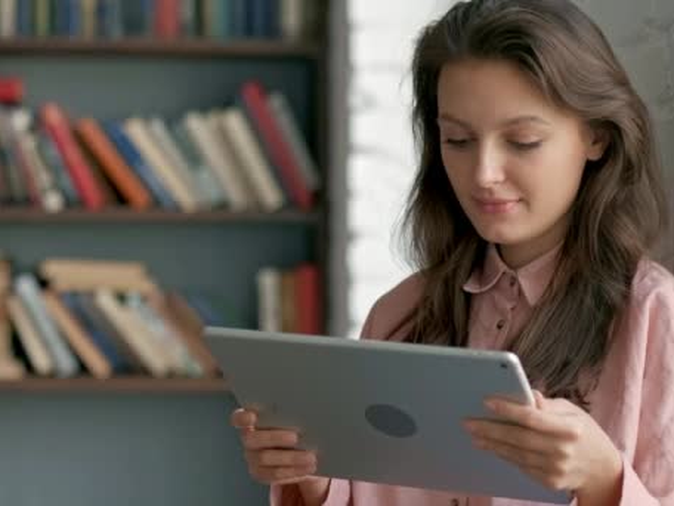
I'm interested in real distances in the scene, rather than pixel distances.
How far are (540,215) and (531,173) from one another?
1.9 inches

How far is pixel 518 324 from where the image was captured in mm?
1400

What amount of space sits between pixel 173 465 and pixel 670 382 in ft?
8.19

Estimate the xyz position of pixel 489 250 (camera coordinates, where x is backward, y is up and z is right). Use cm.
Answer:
(-146, 0, 16)

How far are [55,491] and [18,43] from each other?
1.13 meters

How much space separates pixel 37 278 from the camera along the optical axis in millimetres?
3486

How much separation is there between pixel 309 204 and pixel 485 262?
1.96m

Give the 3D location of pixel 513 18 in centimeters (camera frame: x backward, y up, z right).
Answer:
(-132, 22, 17)

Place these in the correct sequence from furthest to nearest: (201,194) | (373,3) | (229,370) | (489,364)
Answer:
(201,194) > (373,3) > (229,370) > (489,364)

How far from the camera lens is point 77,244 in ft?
11.6

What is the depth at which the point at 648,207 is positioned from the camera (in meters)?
1.35

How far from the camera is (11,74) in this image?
11.5ft

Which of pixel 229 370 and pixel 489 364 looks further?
pixel 229 370

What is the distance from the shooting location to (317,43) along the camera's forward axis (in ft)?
11.2

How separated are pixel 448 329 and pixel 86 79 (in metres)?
2.25

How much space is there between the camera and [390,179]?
2858mm

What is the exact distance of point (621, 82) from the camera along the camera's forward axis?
4.40ft

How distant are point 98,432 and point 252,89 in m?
0.96

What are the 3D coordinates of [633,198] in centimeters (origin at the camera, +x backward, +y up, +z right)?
(-135, 5, 29)

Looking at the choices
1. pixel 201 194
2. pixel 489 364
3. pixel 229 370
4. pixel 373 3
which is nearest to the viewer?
pixel 489 364

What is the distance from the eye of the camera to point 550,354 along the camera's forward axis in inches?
51.8

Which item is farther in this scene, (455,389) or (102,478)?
(102,478)

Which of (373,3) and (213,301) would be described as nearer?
(373,3)
